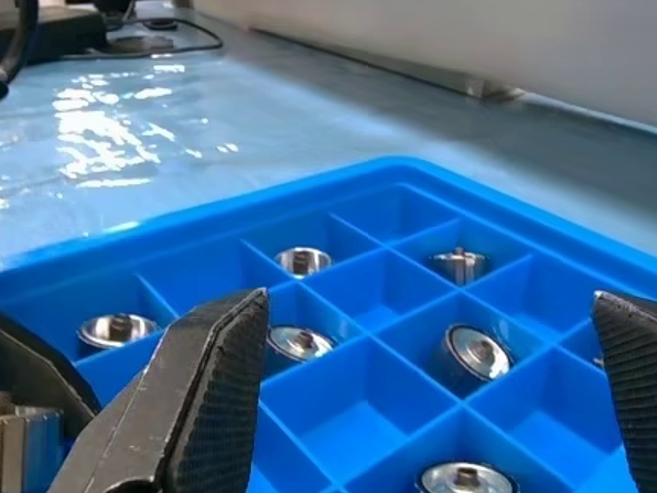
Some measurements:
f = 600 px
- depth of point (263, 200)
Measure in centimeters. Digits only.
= 30.5
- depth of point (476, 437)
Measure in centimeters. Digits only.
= 19.8
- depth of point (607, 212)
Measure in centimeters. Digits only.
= 43.5
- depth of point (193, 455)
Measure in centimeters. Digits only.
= 6.6
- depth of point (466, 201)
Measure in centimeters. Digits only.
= 33.3
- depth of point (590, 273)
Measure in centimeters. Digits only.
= 27.5
